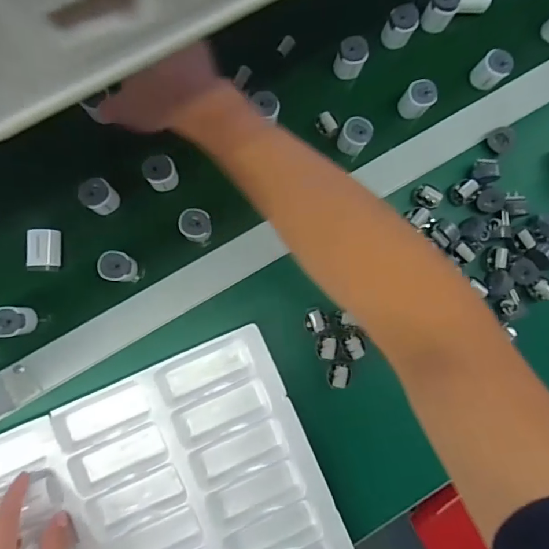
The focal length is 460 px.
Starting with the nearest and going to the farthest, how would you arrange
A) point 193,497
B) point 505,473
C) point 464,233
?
point 505,473 < point 193,497 < point 464,233

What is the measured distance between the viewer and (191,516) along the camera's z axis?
45.4 centimetres

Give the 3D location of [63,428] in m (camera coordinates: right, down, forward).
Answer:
(-0.207, 0.151, 0.452)

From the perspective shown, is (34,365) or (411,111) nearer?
(34,365)

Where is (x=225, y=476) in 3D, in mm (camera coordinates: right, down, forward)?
(-50, 205, 468)

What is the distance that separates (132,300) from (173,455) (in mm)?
162

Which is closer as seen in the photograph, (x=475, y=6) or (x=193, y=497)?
(x=193, y=497)

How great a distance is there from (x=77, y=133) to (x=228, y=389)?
302 millimetres

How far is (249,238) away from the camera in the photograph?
19.11 inches

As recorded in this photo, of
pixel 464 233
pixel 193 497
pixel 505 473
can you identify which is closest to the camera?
pixel 505 473

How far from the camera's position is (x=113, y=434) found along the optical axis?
1.465 ft

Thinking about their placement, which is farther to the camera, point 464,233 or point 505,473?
point 464,233

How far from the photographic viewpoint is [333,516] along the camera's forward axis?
18.14 inches

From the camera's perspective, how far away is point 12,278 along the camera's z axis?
1.589 feet

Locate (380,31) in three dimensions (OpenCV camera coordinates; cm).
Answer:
(12.3, -28.2, 53.7)

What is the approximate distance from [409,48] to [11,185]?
478mm

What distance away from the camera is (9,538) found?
0.38m

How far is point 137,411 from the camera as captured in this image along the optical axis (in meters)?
0.46

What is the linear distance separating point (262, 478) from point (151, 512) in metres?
0.12

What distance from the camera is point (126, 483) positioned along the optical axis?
450 mm

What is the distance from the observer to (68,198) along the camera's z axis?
48.9cm

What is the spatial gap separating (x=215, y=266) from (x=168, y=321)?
77 millimetres

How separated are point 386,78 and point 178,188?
286 millimetres
